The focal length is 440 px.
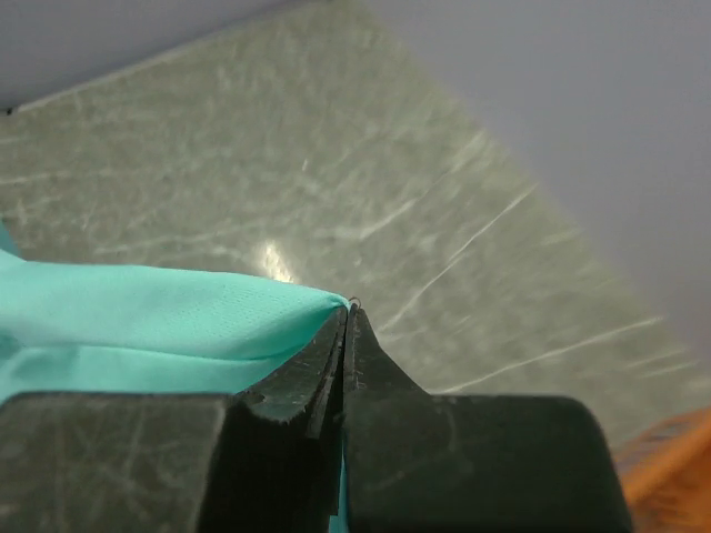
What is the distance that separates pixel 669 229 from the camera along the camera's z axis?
1.627 feet

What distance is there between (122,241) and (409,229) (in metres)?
0.39

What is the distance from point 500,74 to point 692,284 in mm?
364

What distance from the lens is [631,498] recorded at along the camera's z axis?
12.97 inches

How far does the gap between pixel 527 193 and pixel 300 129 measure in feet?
1.17

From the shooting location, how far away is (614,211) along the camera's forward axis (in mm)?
549

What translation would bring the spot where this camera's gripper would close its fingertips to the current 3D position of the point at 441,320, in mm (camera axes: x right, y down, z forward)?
(103, 52, 403)

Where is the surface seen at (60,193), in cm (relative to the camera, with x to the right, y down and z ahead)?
(-43.3, -10.1, 61.7)

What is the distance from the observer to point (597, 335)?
0.55 meters

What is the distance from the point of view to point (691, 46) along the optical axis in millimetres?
394

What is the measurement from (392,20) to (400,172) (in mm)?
322

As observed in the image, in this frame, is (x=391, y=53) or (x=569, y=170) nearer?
(x=569, y=170)

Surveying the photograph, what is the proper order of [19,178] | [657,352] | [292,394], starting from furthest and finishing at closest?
[19,178] → [657,352] → [292,394]

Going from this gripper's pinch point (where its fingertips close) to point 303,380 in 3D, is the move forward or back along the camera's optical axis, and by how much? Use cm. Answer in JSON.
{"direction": "back", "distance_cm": 6.4}

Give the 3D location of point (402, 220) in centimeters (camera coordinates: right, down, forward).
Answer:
(5.4, -6.2, 61.4)

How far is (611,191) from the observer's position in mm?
541

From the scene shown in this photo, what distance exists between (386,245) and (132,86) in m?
0.50

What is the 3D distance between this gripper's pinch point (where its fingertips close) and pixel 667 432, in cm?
42.6

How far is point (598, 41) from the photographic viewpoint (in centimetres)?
46.7

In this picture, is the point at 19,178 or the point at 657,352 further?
the point at 19,178

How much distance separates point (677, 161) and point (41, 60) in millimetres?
895

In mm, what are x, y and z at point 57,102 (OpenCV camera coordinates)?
(-491, -259, 691)

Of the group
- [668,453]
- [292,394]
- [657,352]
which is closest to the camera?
[292,394]

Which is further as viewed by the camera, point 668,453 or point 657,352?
point 657,352

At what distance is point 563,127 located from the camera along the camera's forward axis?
55.8 cm

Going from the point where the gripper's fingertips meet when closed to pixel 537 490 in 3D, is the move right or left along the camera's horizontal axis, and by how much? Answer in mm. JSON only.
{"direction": "right", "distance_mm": 17}

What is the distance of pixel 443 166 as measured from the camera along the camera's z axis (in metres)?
0.66
